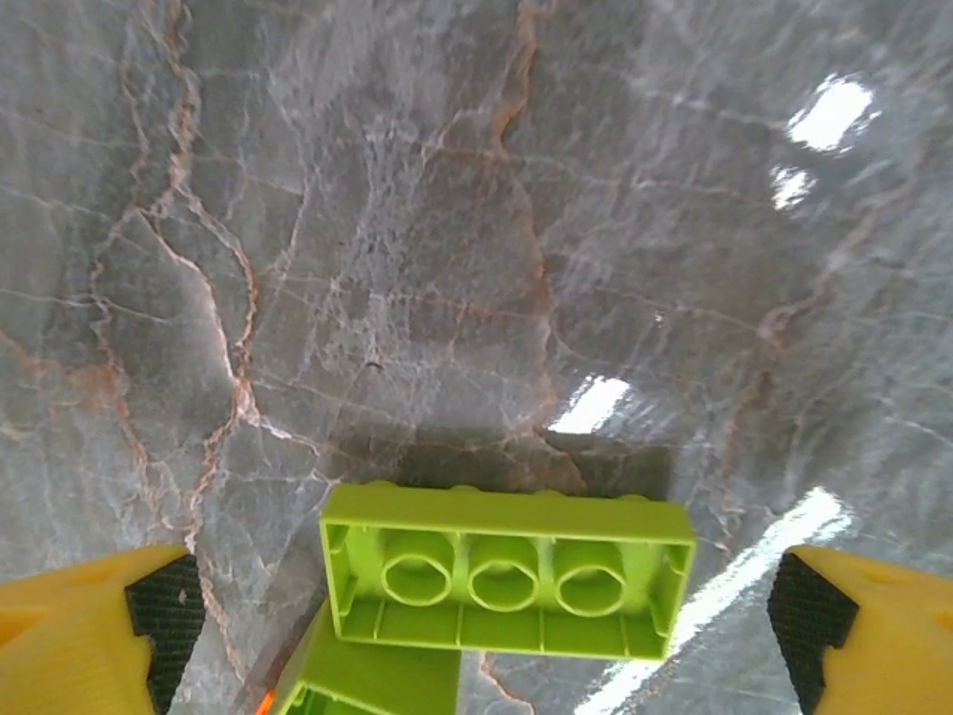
from the fingertips, is the long translucent green lego brick located at (507, 571) under 3 cm away
=> Yes
